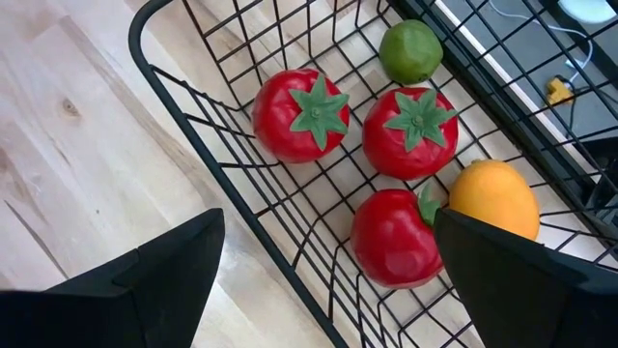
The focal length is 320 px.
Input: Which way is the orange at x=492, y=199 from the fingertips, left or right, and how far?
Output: right by 119 mm
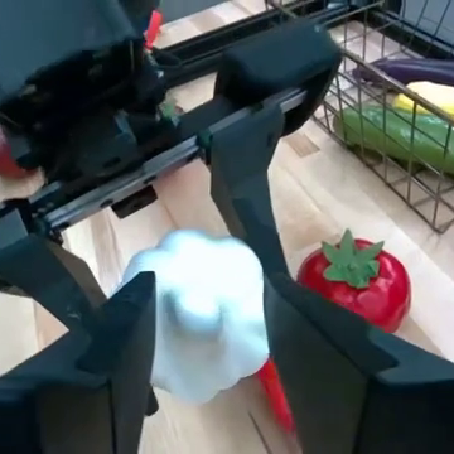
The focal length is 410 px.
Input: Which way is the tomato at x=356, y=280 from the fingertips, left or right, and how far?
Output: right by 94 mm
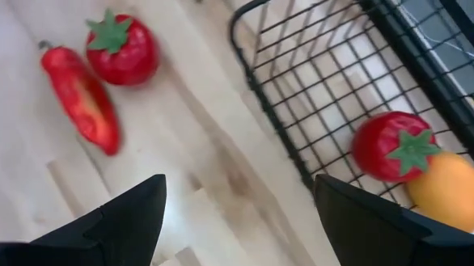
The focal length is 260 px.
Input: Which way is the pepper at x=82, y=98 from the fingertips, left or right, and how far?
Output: left by 148 mm
